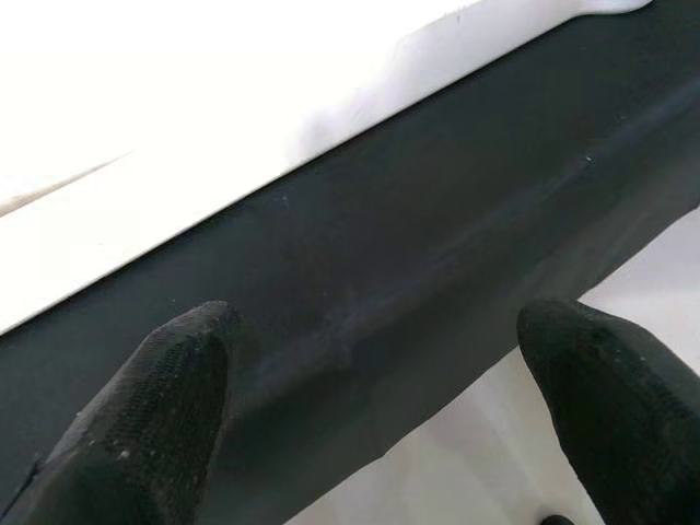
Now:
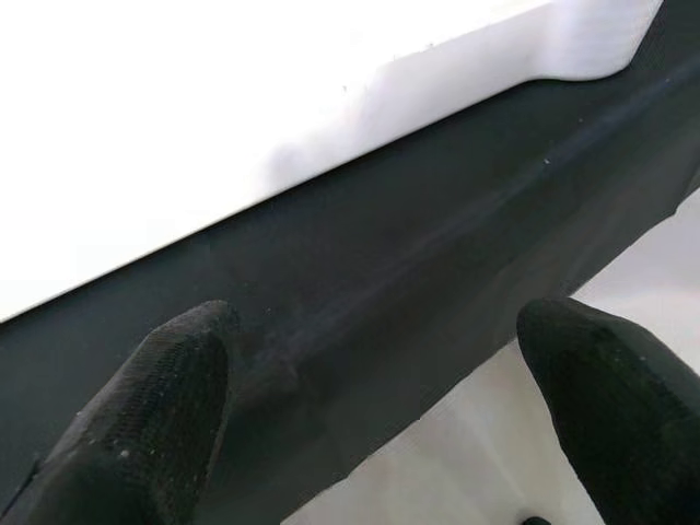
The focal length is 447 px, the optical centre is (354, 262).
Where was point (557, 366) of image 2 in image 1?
on the gripper
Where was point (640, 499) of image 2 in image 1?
on the gripper
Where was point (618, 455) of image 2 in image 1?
on the gripper
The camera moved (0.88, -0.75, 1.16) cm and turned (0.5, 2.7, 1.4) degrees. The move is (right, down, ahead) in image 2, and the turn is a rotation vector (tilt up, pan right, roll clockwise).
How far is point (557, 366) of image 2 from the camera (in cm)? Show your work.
In image 1: it moves with the camera, so can't triangulate
Estimated depth ≈ 8.6 cm
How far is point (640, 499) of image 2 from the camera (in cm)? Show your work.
In image 1: it moves with the camera, so can't triangulate
Estimated depth ≈ 6.6 cm
